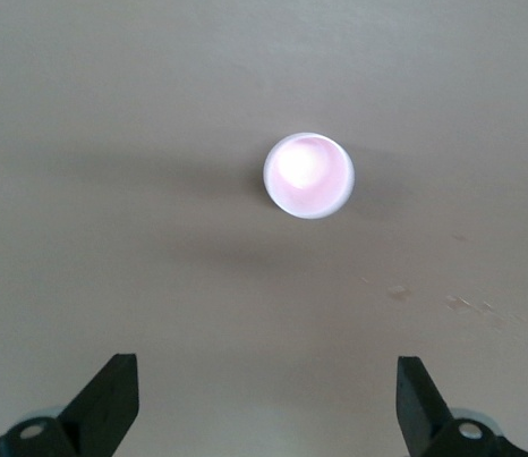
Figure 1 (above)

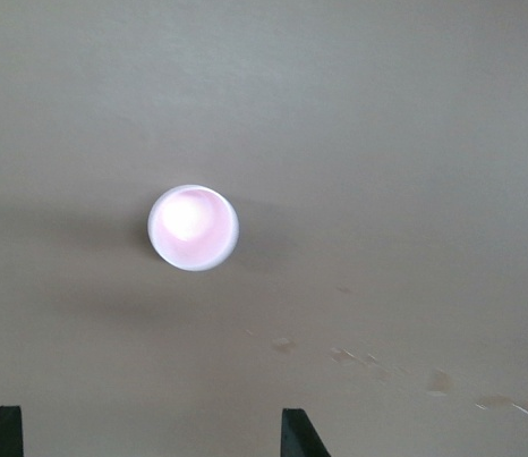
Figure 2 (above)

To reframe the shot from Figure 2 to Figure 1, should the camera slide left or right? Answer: left
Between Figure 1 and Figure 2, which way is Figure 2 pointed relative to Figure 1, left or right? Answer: right
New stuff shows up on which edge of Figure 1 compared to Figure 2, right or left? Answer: left
